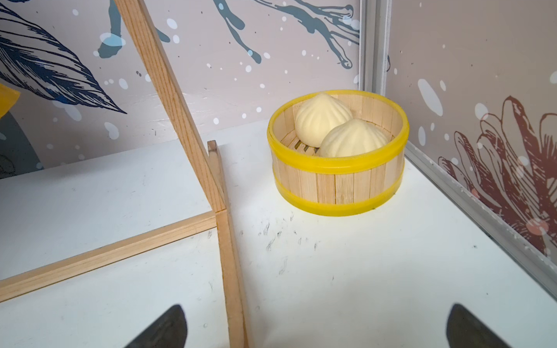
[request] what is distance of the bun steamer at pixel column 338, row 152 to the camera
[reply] Approximately 0.257 m.
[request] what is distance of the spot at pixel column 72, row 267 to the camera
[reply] Approximately 0.271 m.
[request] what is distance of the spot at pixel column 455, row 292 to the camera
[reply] Approximately 0.191 m.
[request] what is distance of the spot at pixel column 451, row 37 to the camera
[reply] Approximately 0.293 m.
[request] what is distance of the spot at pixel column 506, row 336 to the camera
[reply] Approximately 0.163 m.
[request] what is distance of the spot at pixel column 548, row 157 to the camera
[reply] Approximately 0.216 m.
